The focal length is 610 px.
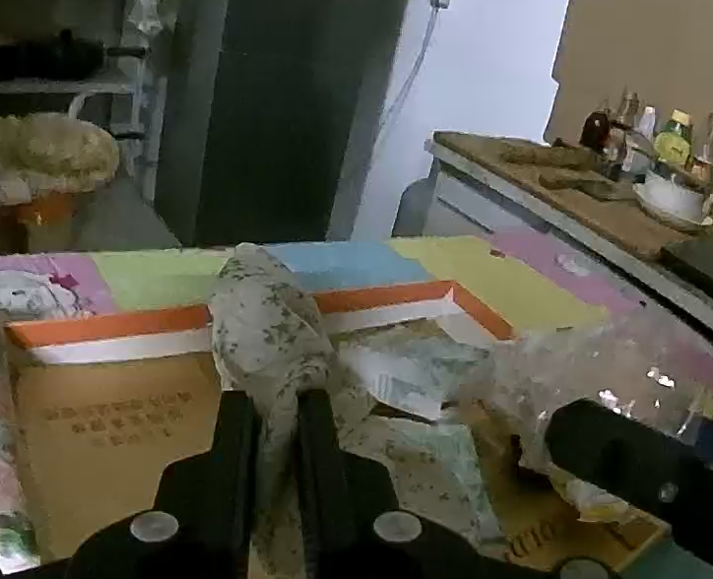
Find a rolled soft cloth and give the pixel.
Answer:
(269, 343)

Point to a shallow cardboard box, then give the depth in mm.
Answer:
[414, 300], 412 mm

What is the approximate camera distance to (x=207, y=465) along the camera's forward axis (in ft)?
0.314

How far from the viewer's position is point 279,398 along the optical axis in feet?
0.405

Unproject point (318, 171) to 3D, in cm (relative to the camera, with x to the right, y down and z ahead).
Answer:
(-14.0, -44.2, 224.9)

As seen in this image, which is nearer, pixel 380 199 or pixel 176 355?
pixel 176 355

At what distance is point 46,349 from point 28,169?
993 millimetres

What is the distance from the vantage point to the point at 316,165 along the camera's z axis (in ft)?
7.307

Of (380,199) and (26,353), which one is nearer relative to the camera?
(26,353)

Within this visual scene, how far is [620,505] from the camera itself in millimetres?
260

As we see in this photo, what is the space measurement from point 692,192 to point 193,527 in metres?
1.247

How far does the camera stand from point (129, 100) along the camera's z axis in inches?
73.90

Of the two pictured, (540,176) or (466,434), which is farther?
(540,176)

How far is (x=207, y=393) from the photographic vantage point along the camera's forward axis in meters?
0.303

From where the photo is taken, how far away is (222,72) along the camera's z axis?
1.780 metres

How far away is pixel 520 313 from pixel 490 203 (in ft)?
2.601

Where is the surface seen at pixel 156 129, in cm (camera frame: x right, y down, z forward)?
(-76.2, -61.3, 217.1)

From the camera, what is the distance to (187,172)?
6.567ft

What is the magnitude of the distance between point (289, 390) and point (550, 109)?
1763 millimetres
